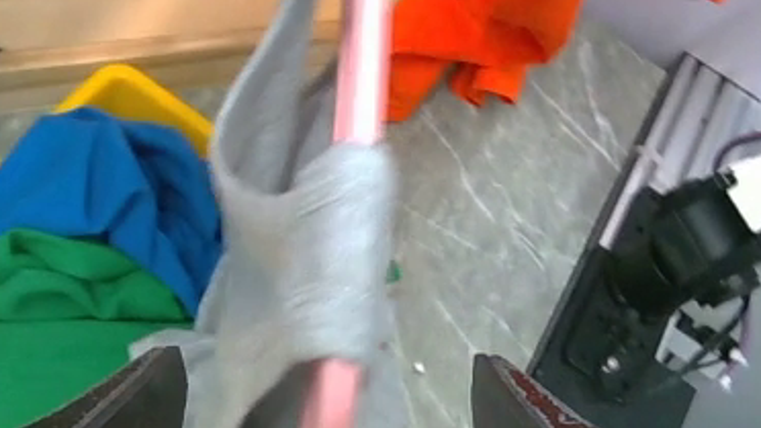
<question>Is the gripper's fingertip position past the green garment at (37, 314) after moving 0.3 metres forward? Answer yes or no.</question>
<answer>yes</answer>
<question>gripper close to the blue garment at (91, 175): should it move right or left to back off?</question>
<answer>right</answer>
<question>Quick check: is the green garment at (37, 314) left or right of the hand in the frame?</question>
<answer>left</answer>
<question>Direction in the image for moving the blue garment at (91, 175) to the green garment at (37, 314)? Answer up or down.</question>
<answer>down</answer>
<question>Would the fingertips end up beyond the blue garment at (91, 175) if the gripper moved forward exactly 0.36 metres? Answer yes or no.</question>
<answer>yes</answer>
